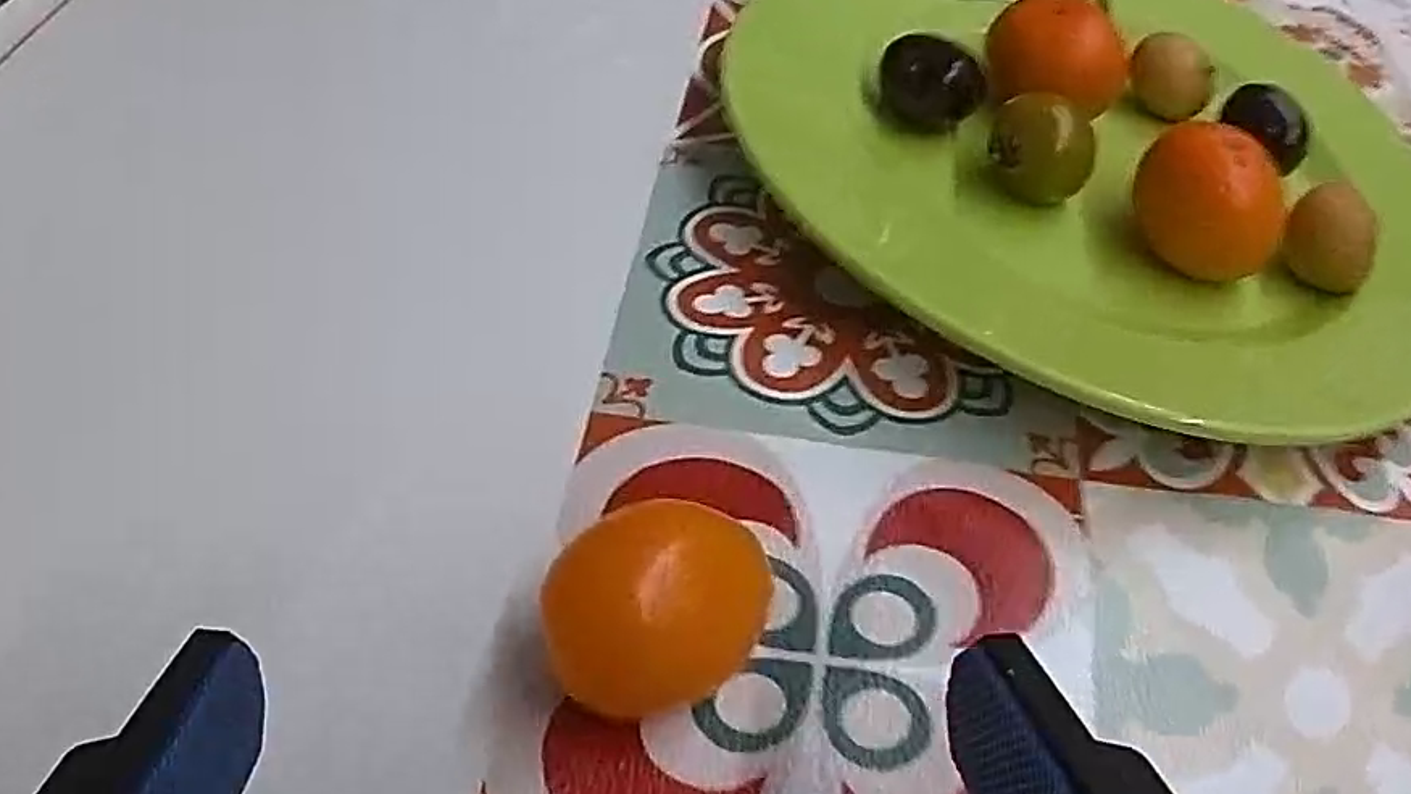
### To get the dark fruit near (x=924, y=78) centred in the shot as soon as possible, should the camera turn right or left?
right

### To move the dark fruit near (x=924, y=78) away from the middle of the image, do I slide it right or left?
right

### If the photo is flipped horizontally, on which side of the green fruit near (x=1040, y=136) would the small glossy orange citrus fruit near (x=657, y=602) appear: left or right?
right

### If the two were slid sideways, each keeping its distance from the camera, until they overlapped in the picture, which of the dark fruit near (x=924, y=78) or the small glossy orange citrus fruit near (x=657, y=602) would be partly hidden?
the dark fruit

### In a left-right flipped copy of this picture, which side would the small glossy orange citrus fruit near (x=657, y=602) be on relative to the green fruit near (x=1040, y=136), left or right?
right

### To tow the round lime-green plate near (x=1060, y=296) toward the nearer side edge of the picture, do you pull it right?
yes

